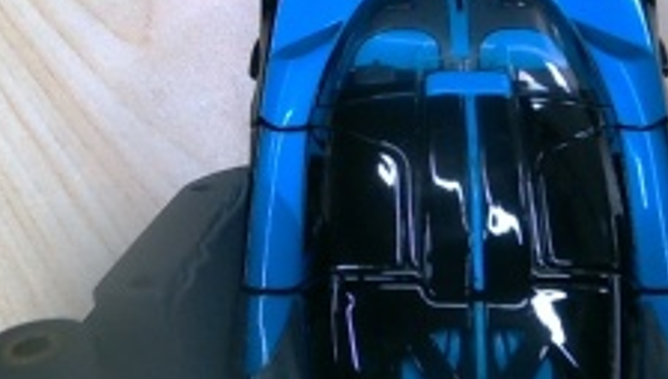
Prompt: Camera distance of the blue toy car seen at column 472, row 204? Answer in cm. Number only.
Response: 7.3

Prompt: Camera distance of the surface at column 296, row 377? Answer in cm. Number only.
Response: 7.4

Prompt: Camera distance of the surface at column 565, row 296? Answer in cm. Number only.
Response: 7.0

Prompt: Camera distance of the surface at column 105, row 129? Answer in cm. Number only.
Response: 13.2

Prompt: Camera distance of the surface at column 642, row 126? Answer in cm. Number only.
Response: 7.7

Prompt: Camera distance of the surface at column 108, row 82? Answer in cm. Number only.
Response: 13.7

